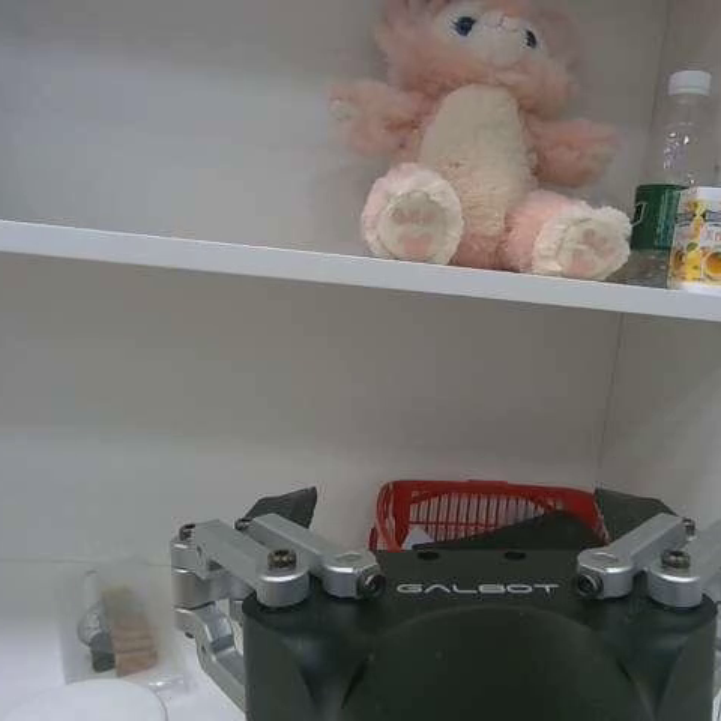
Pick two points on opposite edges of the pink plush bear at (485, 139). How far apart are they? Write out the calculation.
Physical size ≈ 22.8 cm
Edge pixels: (347, 139), (613, 139)
Size in the image = 613 - 347 = 266 px
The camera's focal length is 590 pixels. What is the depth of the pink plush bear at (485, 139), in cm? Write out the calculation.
Distance = focal length · physical size / size in the image = 590 · 22.8 / 266 = 50.6 cm
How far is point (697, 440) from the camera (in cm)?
49.3
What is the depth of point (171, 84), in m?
0.56
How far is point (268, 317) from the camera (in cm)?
60.4
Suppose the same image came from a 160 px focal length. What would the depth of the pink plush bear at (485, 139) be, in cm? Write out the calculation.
Distance = focal length · physical size / size in the image = 160 · 22.8 / 266 = 13.7 cm
